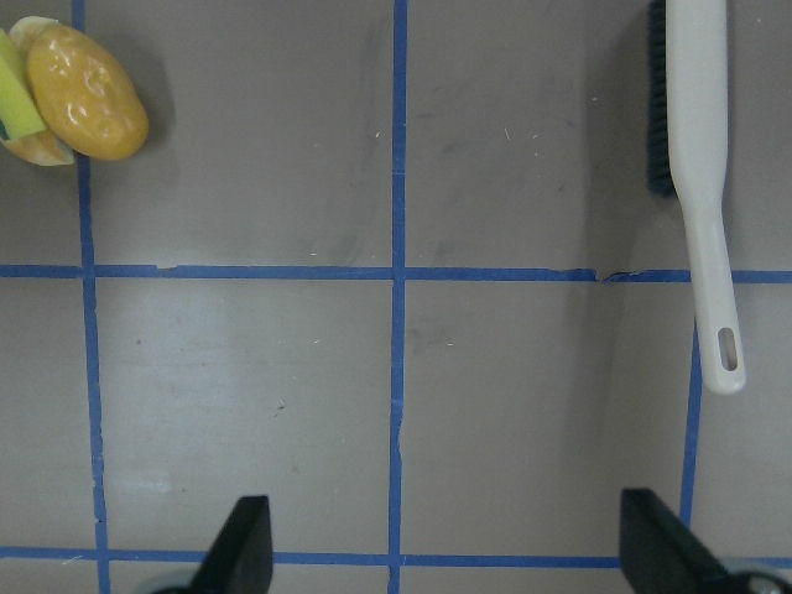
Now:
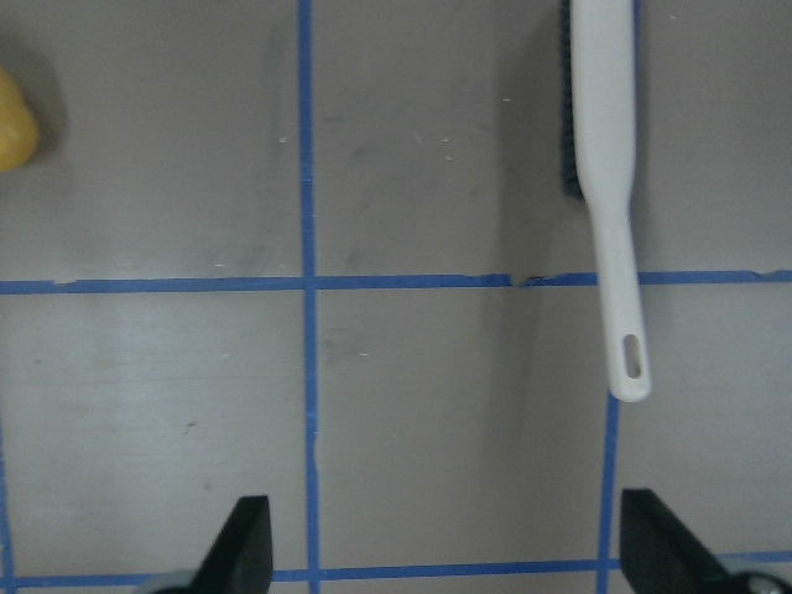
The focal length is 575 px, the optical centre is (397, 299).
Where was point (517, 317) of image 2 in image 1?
[601, 311]
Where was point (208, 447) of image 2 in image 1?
[295, 430]
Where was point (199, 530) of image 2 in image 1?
[283, 510]
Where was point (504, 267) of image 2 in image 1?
[589, 263]
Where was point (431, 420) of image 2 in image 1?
[512, 410]
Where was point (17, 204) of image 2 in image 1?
[127, 193]
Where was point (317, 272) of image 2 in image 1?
[406, 263]
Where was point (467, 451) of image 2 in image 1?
[546, 442]
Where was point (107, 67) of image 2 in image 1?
[215, 65]
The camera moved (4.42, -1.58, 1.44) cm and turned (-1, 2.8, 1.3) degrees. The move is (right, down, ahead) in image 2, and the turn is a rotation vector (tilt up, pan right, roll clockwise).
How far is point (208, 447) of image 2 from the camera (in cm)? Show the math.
Same point in image 1: (295, 430)
Lens distortion: small
With the camera's turn undone = (295, 430) rotated by (1, -2.8, -1.3) degrees = (269, 423)
Shift in x = 269 - 208 = 61 px
Pixels from centre = 269 - 397 = -128 px
Depth = (focal length · move right - pixels from centre · move ahead) / shift = (575 · 4.42 - (-128) · 1.44) / 61 = (2541.5 - (-184.32)) / 61 = 2725.82 / 61 = 44.7 cm
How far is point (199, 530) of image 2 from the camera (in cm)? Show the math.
Same point in image 1: (283, 510)
Lens distortion: small
With the camera's turn undone = (283, 510) rotated by (1, -2.8, -1.3) degrees = (259, 504)
Shift in x = 259 - 199 = 60 px
Pixels from centre = 259 - 397 = -138 px
Depth = (focal length · move right - pixels from centre · move ahead) / shift = (575 · 4.42 - (-138) · 1.44) / 60 = (2541.5 - (-198.72)) / 60 = 2740.22 / 60 = 45.7 cm
